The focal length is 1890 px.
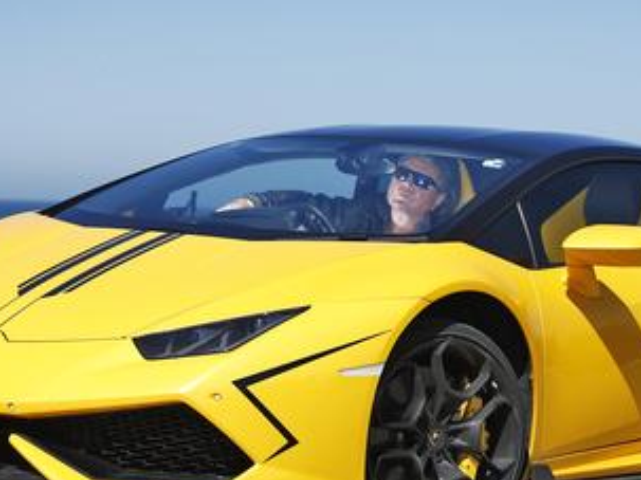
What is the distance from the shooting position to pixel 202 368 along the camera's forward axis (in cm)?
512

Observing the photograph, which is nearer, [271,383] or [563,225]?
[271,383]

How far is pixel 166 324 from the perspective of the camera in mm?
5275

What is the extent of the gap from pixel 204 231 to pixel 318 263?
1.97 ft

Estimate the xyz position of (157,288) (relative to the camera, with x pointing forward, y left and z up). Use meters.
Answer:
(5.51, 0.47, -0.14)

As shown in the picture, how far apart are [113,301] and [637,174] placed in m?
2.30

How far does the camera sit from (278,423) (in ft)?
17.0

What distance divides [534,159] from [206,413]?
1.89 meters

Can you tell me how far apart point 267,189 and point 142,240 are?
68cm

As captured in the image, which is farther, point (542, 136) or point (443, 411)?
point (542, 136)

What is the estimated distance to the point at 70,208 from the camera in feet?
22.2

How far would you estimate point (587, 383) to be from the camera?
609 cm

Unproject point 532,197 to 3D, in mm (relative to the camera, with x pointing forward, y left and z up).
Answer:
(6297, -707, 142)

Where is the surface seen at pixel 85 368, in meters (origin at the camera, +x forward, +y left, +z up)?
(5.16, 0.64, -0.35)

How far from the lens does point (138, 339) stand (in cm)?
525

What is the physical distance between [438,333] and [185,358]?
85 cm

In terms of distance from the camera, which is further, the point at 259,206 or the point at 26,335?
the point at 259,206

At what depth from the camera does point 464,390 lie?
5.68 metres

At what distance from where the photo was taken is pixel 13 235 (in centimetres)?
634

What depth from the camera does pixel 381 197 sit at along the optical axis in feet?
20.5

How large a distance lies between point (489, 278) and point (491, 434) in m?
0.48
